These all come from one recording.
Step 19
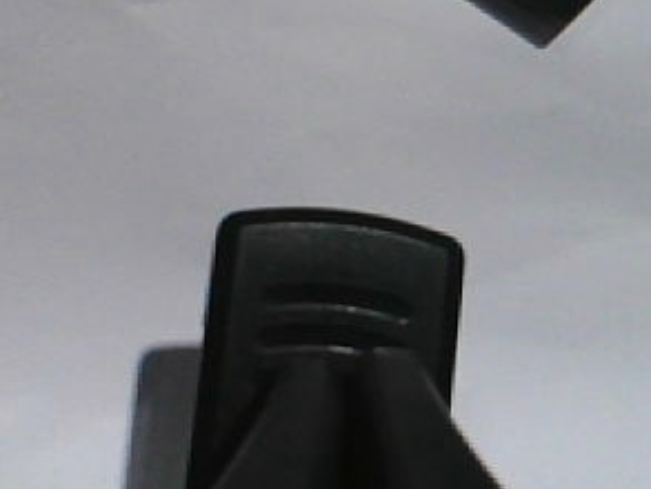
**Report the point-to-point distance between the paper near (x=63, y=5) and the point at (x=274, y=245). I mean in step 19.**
0.133m

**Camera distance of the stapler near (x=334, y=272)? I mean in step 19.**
0.132m

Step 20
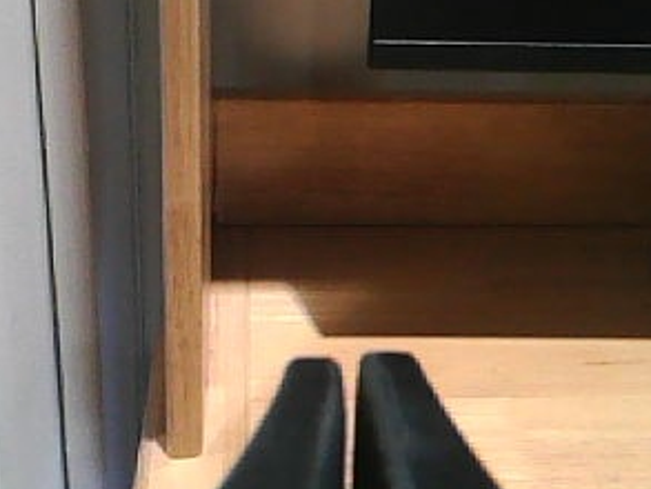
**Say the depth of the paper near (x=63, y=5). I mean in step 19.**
0.240m

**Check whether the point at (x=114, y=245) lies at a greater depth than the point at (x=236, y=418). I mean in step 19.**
yes

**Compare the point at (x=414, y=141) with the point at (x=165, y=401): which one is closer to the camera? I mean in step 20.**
the point at (x=165, y=401)

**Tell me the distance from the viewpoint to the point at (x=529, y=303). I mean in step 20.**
0.594m

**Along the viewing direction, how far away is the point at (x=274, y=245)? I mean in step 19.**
0.130m

